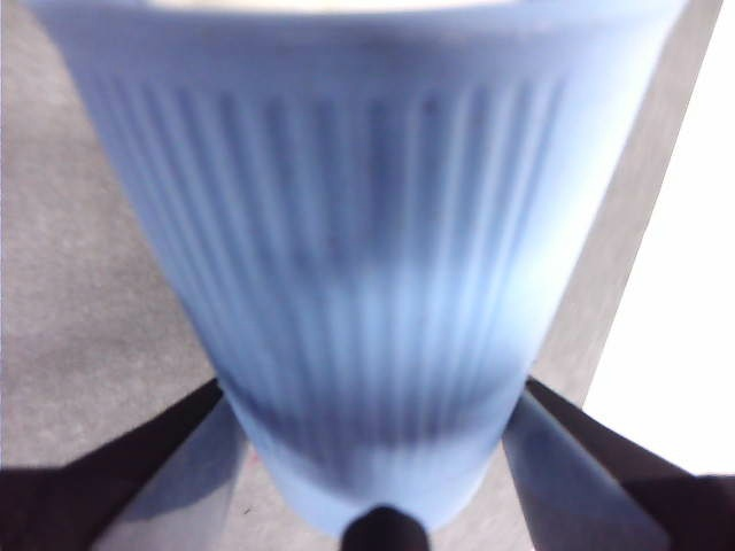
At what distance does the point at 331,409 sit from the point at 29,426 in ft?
0.58

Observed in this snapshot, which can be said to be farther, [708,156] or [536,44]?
[708,156]

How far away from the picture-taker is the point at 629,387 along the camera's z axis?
652 millimetres

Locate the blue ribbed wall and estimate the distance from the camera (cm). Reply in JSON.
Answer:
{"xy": [368, 264], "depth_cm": 6.0}

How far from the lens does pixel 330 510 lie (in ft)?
0.34

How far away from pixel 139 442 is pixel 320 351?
0.04 metres

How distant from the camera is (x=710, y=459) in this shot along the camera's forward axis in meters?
0.59

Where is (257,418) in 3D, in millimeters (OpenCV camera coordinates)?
(-21, 25, 90)

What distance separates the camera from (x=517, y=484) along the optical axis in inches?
4.58

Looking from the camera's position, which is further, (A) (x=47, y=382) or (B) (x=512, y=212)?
(A) (x=47, y=382)

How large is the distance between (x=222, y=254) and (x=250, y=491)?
0.28 meters

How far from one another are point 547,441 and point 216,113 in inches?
3.36

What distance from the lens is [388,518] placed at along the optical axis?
0.07 meters

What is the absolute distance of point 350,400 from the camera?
76mm

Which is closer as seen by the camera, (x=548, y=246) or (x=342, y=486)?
(x=548, y=246)

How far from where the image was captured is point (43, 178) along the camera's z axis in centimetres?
16.8

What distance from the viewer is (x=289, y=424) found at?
0.09m

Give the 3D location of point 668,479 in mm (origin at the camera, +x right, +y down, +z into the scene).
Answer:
(42, 30, 75)
